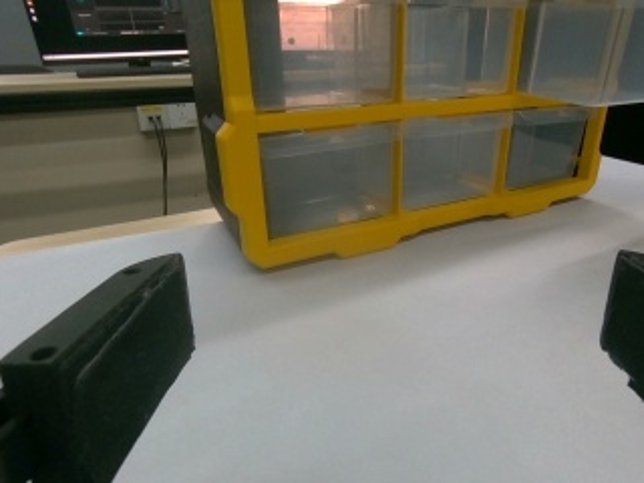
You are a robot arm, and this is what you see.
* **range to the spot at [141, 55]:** 162.3 centimeters
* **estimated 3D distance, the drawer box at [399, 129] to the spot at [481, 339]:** 17.4 centimeters
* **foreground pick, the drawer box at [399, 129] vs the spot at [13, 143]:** the drawer box at [399, 129]
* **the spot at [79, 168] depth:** 156.3 centimeters
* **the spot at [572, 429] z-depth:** 19.7 centimeters
